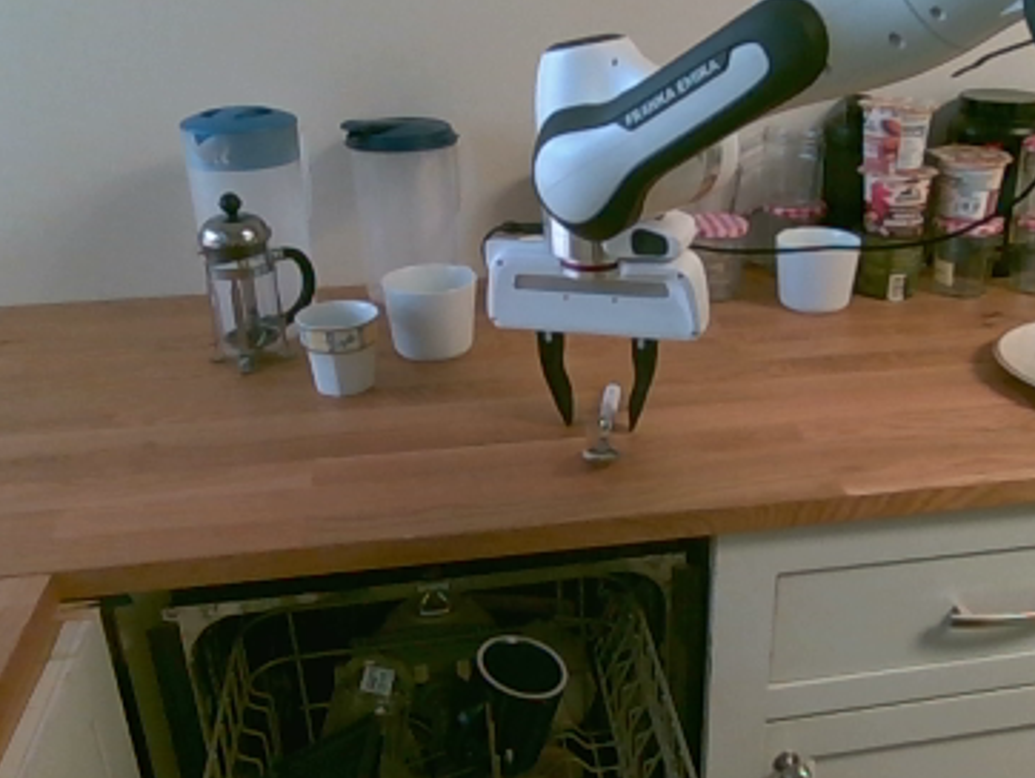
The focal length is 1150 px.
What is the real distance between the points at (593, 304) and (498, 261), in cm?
9.3
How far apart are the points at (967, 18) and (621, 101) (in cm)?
23.1
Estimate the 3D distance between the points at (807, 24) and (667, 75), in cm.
10.1
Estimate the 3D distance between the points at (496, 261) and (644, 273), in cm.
13.9
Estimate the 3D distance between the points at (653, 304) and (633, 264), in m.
0.043
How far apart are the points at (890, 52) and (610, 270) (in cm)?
34.2
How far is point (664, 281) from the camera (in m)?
0.987
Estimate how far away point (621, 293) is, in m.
1.001
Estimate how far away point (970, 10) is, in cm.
67.6
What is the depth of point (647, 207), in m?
0.842
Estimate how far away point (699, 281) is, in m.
0.989
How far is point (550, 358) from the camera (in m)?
1.059
